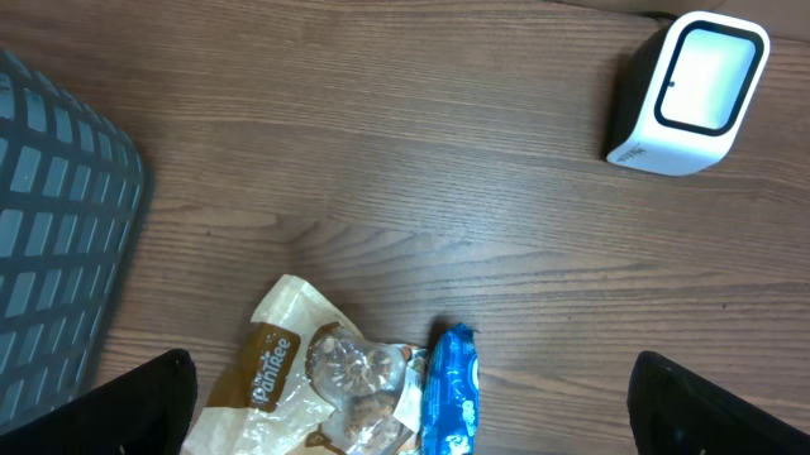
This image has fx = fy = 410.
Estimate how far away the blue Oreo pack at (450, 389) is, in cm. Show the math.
Actual size ≈ 4.4 cm
Edges: (426, 389), (477, 390)
Size in pixels = sqrt((477 - 426)^2 + (390 - 389)^2) = 51 px
Distance = focal length * actual size / size in pixels = 410 * 4.4 / 51 = 35.4 cm
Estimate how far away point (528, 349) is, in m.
0.399
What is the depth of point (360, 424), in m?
0.344
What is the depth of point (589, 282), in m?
0.405
